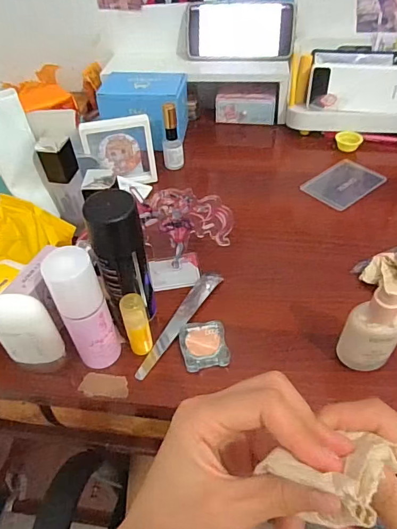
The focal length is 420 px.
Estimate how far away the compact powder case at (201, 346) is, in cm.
39.8
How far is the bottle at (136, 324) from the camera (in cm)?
37.6
